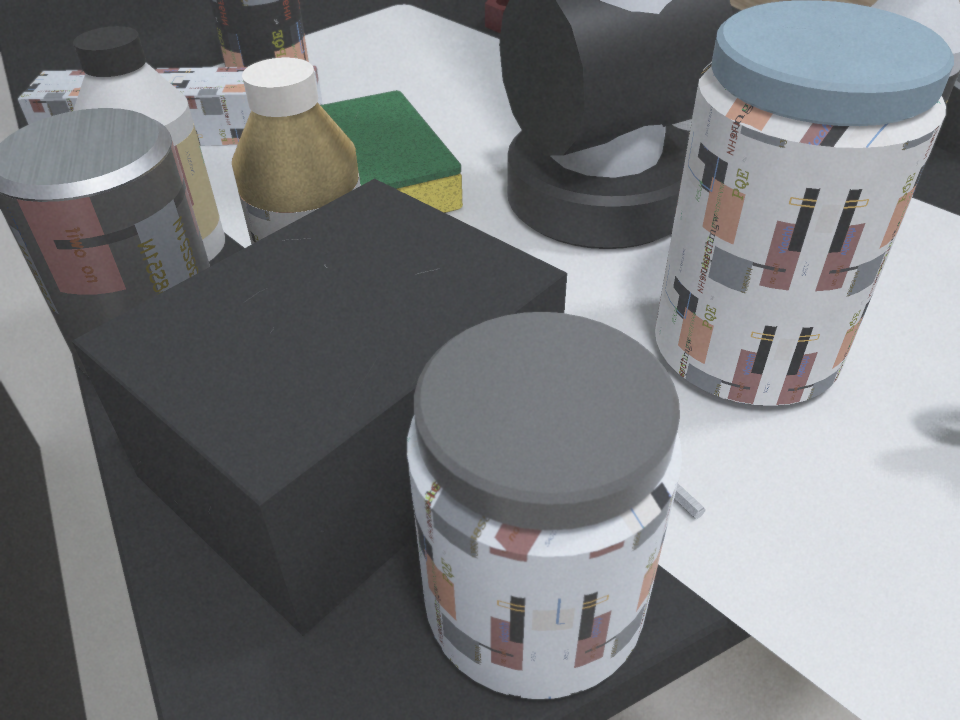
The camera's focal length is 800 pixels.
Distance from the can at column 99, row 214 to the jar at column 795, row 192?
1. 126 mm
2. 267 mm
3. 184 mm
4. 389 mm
2. 267 mm

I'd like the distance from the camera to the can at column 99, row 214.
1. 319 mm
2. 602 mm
1. 319 mm

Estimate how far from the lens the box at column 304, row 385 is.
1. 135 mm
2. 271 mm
2. 271 mm

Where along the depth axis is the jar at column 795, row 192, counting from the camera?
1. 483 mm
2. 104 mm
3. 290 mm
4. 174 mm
3. 290 mm

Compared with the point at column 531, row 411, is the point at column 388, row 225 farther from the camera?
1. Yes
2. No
1. Yes

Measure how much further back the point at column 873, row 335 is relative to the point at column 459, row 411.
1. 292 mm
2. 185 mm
2. 185 mm

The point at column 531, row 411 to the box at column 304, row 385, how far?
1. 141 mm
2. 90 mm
2. 90 mm

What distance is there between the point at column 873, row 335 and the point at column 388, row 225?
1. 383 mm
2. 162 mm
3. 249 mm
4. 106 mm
3. 249 mm

